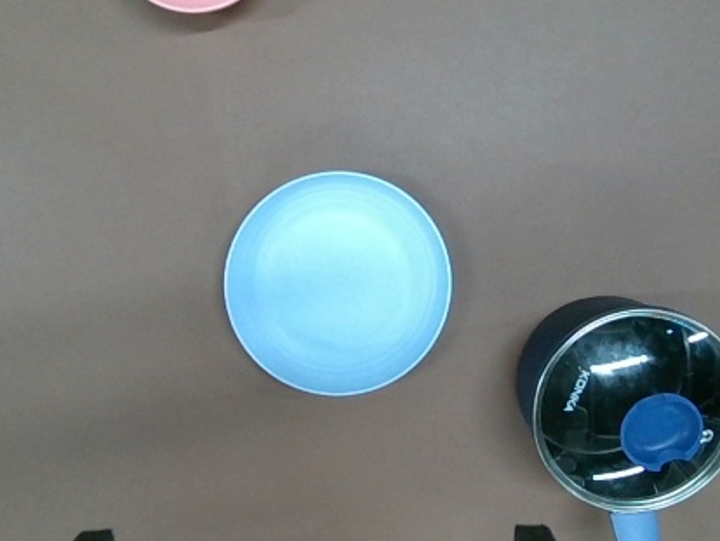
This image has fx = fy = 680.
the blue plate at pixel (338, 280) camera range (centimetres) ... 61
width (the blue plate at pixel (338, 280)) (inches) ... 8
